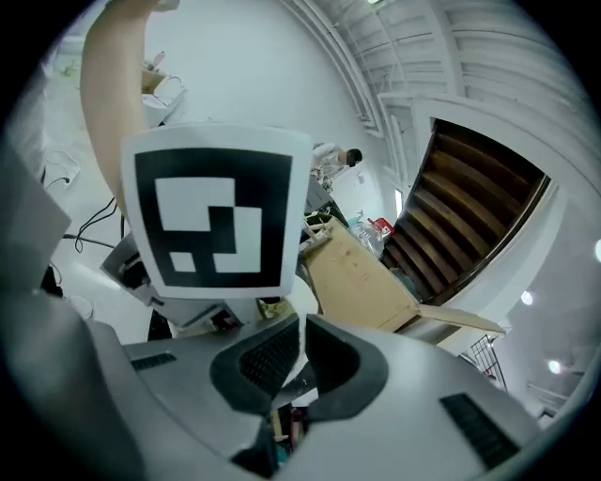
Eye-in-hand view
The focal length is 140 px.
The real-world distance between pixel column 341, row 227 and pixel column 204, row 292 is approximately 61.4cm.
From the viewpoint of this photo, pixel column 341, row 227 is 63.0cm away.
The distance from the camera to pixel column 348, row 288 is 47.7cm.
Pixel column 221, row 296 sits 7.2cm from the camera.
From the viewpoint of this photo, pixel column 337, row 131 is 203.8cm away.
The estimated depth of pixel column 385, row 156 from the camera is 251.1cm.
Relative to the camera, pixel column 391, row 288 sits at a depth of 37.7cm.
From where the picture was taken, pixel column 204, row 292 is about 6.8cm away.
